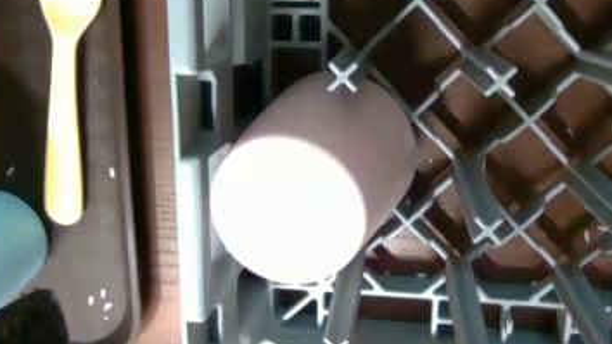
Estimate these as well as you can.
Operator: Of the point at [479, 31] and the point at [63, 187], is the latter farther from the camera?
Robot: yes
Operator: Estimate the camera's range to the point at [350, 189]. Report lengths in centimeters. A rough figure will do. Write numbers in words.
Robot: nineteen centimetres
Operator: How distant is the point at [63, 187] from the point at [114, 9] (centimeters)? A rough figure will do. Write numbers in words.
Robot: ten centimetres
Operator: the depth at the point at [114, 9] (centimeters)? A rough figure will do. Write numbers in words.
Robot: twenty-eight centimetres
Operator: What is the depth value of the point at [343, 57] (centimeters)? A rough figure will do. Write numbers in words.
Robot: twenty-two centimetres
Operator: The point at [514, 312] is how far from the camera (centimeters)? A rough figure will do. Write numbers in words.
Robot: twenty-nine centimetres
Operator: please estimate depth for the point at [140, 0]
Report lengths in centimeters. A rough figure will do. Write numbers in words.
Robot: twenty-eight centimetres
